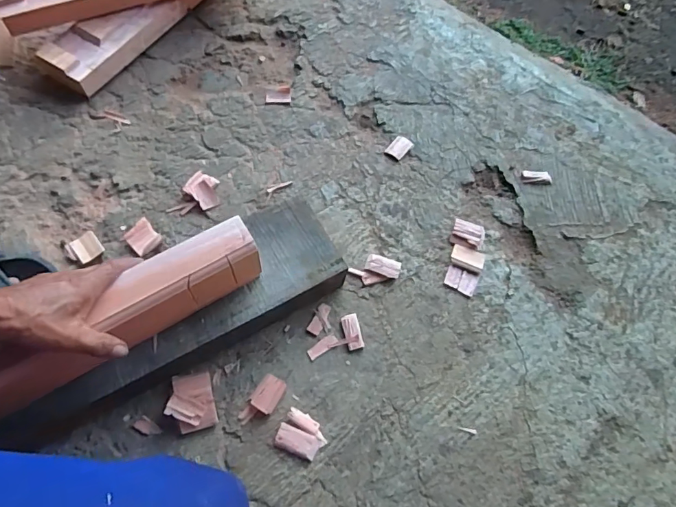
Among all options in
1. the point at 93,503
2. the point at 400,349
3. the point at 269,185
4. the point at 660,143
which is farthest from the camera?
the point at 660,143

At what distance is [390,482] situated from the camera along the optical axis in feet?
2.00

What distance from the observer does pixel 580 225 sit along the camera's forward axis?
0.81 m

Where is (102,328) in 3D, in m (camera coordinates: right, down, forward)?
(-0.257, 0.082, 0.510)

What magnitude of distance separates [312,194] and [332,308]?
0.21 metres

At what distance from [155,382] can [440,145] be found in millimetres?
625

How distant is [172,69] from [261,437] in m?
0.72

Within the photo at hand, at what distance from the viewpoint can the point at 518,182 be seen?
843 mm

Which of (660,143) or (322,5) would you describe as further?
(322,5)

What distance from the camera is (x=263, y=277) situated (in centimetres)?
66.9

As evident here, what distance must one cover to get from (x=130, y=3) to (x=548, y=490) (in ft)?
3.53

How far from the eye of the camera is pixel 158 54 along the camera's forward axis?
0.93 meters

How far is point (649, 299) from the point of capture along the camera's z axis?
751 millimetres

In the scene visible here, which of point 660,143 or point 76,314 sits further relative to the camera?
point 660,143

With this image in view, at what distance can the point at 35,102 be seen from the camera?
2.839ft

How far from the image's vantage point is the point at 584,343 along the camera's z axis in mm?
711

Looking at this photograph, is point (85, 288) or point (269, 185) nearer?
point (85, 288)

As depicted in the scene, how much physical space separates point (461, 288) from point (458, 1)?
0.89 meters

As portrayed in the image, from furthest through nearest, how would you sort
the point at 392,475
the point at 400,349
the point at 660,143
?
the point at 660,143 > the point at 400,349 > the point at 392,475

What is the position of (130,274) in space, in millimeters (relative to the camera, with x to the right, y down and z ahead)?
(-237, 24, 531)

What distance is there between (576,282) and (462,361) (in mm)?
239

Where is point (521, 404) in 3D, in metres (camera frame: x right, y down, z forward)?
(0.262, 0.217, 0.668)

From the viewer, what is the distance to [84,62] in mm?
845
